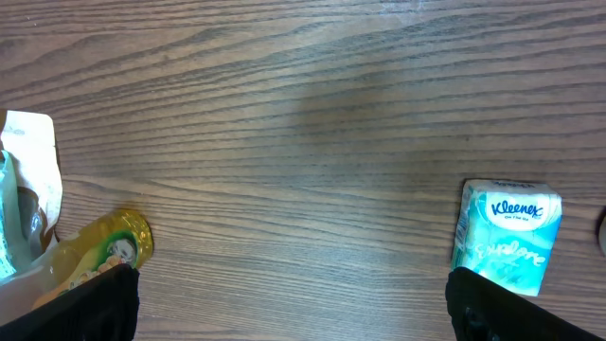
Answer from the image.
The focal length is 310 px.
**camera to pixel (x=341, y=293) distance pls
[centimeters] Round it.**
27 cm

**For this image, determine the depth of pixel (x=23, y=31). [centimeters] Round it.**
25 cm

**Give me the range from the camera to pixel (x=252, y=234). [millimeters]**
269 mm

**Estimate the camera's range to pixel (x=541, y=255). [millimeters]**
191 mm

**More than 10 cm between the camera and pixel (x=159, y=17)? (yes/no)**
yes

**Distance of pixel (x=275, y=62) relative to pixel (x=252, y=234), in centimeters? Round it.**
14 cm

